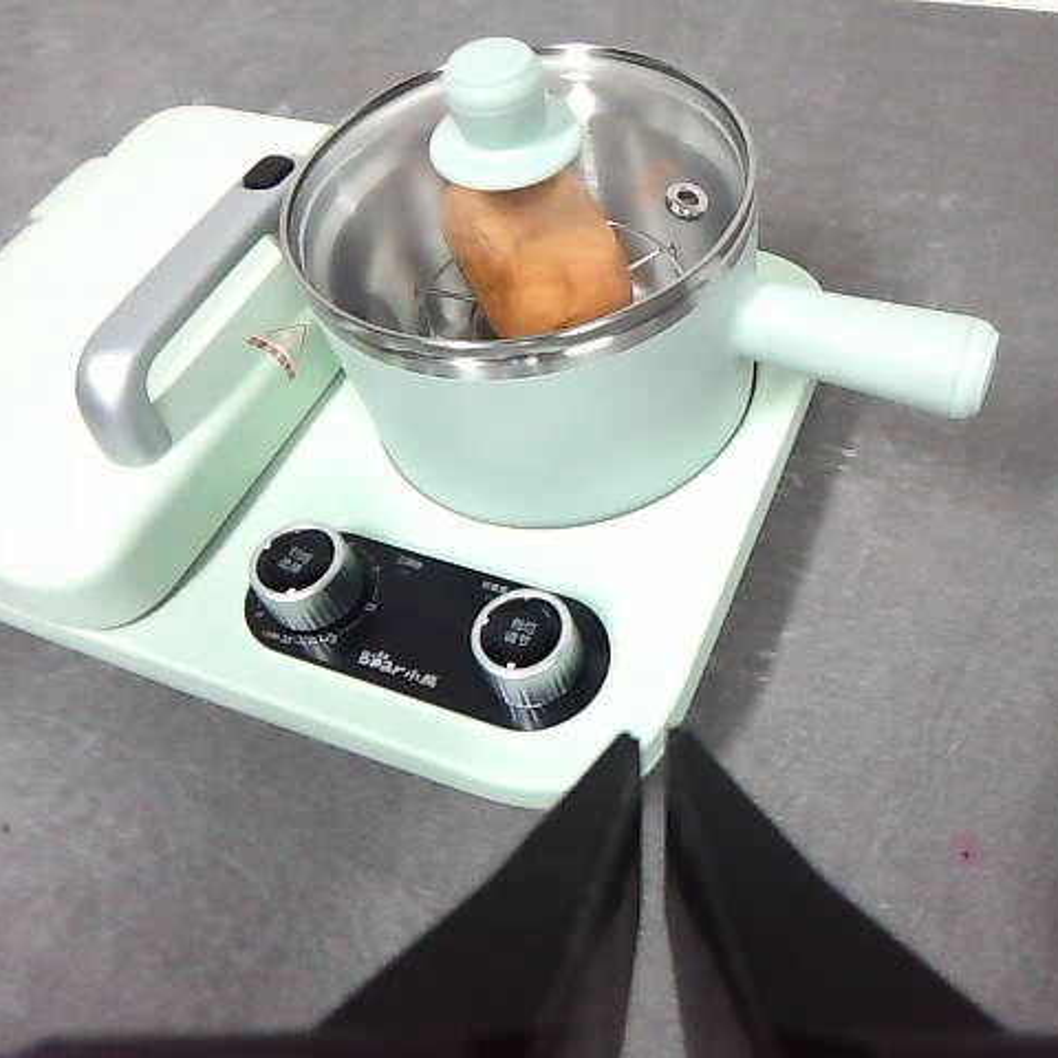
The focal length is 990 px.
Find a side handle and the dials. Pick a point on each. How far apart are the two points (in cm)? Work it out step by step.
Side handle: at (871, 355), depth ≈ 31.8 cm
Dials: at (523, 633), depth ≈ 31.4 cm
Difference across the image ≈ 14.2 cm
Depth difference = 31.8 - 31.4 = 0.4 cm
Total distance = √(difference across the image² + depth difference²) = √(14.2² + 0.4²) = 14.2 cm
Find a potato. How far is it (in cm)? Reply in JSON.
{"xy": [536, 247], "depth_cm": 32.8}
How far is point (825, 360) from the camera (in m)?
0.325
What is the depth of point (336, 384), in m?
0.410
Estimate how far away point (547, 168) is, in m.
0.315
